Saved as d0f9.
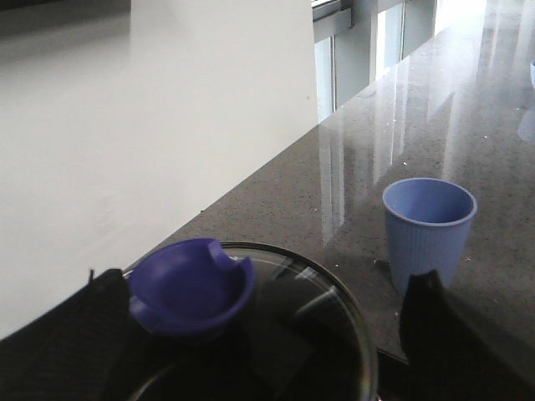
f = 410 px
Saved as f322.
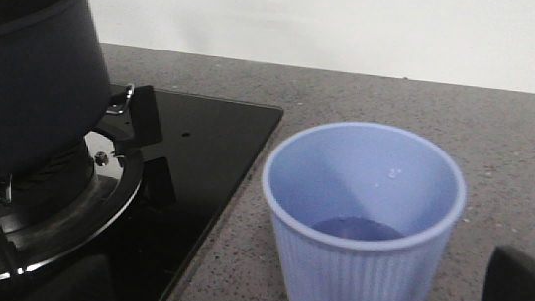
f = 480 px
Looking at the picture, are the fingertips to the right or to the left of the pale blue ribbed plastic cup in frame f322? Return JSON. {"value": "left"}
